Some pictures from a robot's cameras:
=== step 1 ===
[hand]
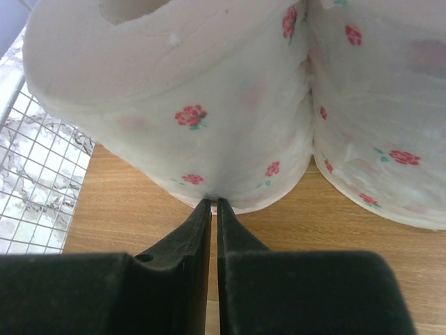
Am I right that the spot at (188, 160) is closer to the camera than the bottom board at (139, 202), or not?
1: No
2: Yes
2
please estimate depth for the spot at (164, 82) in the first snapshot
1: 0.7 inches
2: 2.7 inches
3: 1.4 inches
2
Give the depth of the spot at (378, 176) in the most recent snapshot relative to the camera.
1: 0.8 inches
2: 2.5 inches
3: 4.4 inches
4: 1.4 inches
3
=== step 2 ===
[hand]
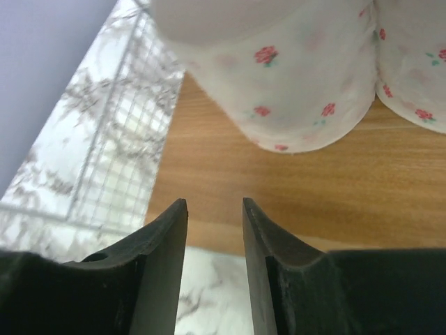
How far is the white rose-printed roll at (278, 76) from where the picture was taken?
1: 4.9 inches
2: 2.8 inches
1
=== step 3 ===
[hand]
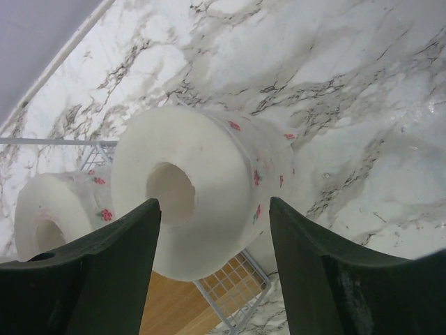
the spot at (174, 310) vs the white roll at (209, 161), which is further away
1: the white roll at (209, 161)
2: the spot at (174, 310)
2
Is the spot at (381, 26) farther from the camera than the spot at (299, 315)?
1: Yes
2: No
1
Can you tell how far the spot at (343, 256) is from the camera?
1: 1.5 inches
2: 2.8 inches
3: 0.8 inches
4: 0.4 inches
2
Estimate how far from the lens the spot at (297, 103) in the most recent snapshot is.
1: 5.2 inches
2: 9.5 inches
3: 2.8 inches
2
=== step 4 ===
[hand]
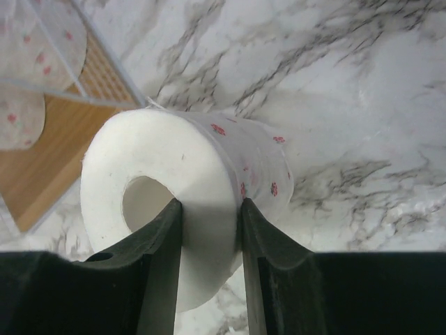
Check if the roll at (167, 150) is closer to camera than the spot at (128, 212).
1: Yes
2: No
1
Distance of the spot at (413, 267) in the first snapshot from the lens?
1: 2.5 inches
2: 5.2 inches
2
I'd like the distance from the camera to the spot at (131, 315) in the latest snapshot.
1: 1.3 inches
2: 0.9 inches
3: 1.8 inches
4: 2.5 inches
4
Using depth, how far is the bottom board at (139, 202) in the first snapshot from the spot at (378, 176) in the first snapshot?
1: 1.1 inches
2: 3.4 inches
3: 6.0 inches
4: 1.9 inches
3
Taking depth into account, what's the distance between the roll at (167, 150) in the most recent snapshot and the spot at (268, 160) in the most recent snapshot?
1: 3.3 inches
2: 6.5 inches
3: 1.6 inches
1
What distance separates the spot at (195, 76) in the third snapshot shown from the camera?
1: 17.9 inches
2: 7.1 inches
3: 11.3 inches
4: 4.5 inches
3
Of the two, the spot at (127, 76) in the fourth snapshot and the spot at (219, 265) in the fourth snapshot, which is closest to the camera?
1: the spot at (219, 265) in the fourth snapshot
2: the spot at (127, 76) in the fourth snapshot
1
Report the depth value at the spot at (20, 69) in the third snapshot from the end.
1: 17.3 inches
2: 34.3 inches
1
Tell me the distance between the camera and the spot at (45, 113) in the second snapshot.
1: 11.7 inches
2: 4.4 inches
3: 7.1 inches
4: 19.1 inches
4
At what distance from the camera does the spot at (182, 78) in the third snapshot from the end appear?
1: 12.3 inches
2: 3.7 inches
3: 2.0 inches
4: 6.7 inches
1
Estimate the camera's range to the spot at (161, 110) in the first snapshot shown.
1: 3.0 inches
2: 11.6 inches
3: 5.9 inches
1
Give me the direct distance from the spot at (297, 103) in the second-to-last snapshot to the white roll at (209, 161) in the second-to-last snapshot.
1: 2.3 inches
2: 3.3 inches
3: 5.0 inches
3
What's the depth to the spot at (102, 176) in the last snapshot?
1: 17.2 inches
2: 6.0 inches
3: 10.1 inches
2
